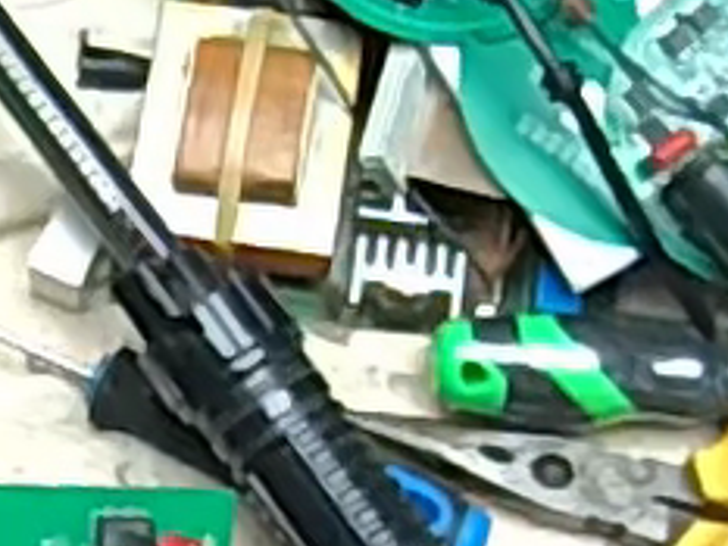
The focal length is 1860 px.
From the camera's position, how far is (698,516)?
41.1 centimetres

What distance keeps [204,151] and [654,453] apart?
4.70 inches

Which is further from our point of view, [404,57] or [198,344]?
[404,57]

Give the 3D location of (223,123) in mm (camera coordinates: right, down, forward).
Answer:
(-31, -33, 412)

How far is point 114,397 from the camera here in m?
0.408

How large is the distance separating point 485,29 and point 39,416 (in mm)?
133

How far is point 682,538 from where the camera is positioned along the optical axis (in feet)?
1.332

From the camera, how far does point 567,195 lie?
0.409 m

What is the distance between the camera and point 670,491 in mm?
412

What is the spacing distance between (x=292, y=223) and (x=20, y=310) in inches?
2.69

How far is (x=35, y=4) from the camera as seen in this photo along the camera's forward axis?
1.510 ft

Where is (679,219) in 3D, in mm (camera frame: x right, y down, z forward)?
(67, -11, 405)

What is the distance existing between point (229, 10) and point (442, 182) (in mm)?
65

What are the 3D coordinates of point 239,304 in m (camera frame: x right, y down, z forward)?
(-0.026, 0.007, 0.386)

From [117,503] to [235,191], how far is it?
91 mm

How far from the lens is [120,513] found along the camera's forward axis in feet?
1.126

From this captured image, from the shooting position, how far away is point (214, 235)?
1.350 feet

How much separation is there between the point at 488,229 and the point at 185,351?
8.2cm

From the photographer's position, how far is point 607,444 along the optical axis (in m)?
0.420
